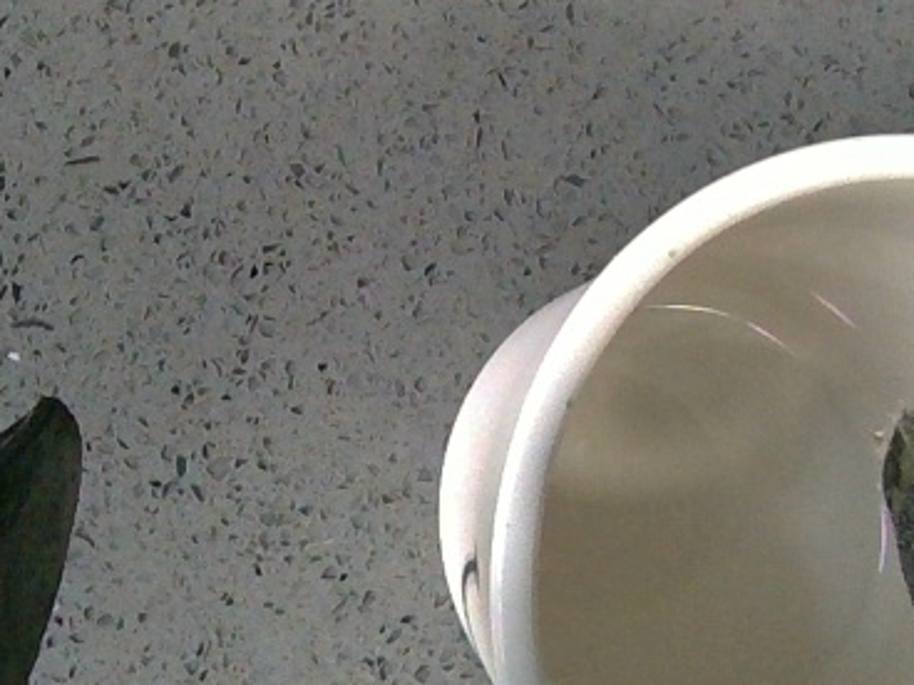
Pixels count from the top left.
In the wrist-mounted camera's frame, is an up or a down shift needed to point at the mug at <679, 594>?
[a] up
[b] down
b
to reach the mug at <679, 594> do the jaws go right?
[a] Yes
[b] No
a
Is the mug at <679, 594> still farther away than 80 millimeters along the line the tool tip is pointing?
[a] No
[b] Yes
a
